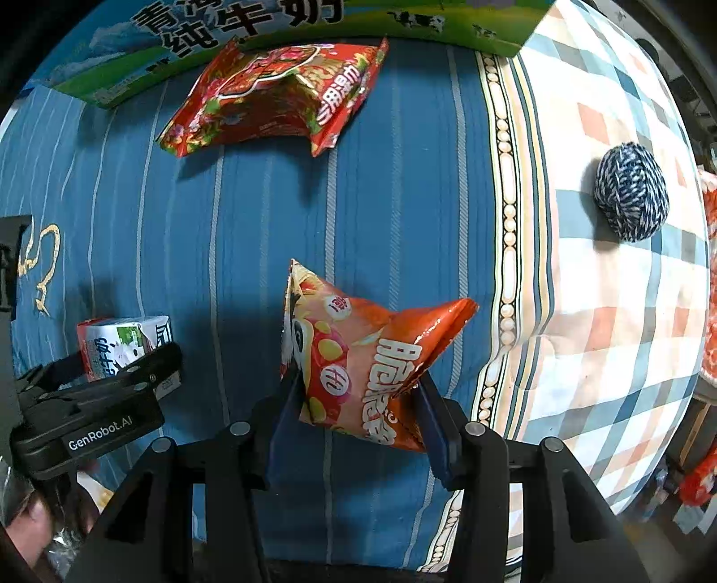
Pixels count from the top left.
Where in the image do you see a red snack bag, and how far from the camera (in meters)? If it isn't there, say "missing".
(274, 94), 0.094 meters
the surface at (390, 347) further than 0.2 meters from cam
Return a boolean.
False
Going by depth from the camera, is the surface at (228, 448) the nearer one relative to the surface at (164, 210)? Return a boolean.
True
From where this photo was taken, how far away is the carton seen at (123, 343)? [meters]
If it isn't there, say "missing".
About 0.120 meters
